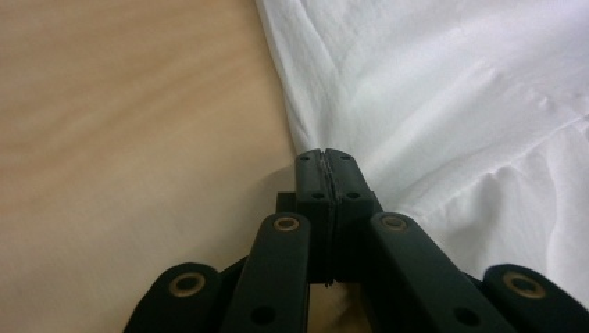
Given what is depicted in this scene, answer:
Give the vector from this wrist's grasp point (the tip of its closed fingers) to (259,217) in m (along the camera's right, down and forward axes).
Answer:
(-0.019, 0.024, 0.010)

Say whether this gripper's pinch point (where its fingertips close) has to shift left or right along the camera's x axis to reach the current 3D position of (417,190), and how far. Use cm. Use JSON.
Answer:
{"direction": "right", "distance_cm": 4.4}

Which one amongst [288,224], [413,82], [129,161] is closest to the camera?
[288,224]

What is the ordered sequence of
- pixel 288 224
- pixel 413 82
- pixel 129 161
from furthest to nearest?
pixel 413 82, pixel 129 161, pixel 288 224

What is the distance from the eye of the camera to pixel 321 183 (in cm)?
8.6

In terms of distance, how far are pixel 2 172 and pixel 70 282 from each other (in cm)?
5.1

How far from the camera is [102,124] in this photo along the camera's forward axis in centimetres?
12.2

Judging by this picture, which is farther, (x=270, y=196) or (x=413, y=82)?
(x=413, y=82)

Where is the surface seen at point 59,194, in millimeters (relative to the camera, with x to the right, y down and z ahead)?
(-85, 10, 108)

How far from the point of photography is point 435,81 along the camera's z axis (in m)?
0.161

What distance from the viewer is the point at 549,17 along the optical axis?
0.190 meters

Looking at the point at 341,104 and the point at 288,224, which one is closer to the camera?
the point at 288,224

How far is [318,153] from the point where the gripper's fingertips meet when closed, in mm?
4

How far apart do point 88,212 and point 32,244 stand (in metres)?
0.019

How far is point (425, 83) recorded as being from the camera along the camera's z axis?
0.159 m

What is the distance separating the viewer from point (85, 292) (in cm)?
9.6

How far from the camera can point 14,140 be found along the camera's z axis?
0.116m

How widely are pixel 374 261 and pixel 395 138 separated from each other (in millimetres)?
77

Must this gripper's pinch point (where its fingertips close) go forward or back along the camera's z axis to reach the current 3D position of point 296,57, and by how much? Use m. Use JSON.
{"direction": "forward", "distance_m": 0.039}

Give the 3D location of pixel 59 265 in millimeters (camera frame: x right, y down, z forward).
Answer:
(-78, 33, 99)

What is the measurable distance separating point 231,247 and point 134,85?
0.083 m

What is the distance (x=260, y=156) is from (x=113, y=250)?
63 millimetres

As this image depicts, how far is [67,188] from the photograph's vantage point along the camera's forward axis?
109 millimetres

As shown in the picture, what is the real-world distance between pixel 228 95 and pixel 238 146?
2.6 centimetres

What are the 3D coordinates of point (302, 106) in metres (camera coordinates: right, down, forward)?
(0.003, -0.026, 0.131)

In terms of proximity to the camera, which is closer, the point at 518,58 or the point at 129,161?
the point at 129,161

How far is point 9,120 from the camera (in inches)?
4.71
